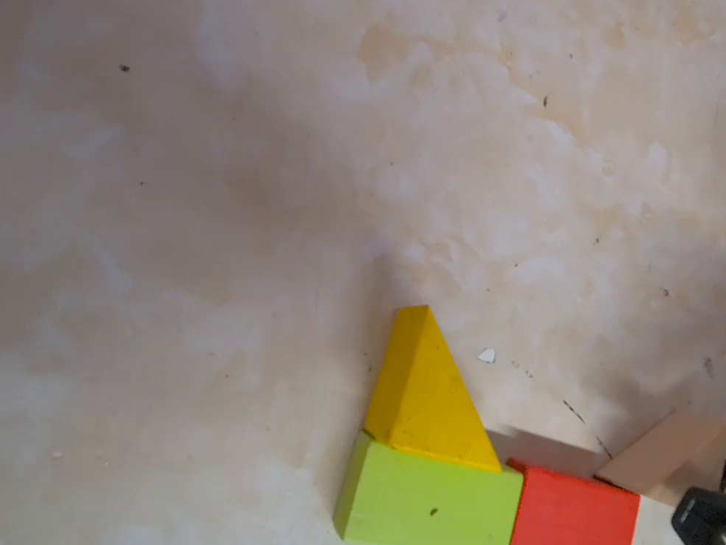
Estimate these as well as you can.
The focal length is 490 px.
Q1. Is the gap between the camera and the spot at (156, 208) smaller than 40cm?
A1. yes

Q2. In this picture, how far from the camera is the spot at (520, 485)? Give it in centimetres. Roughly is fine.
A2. 17cm

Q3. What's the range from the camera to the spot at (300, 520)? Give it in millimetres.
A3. 161mm

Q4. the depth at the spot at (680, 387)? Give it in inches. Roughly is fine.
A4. 8in

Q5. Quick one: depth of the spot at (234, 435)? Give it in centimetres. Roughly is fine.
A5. 16cm

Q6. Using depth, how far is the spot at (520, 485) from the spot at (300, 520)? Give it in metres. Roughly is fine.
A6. 0.08m

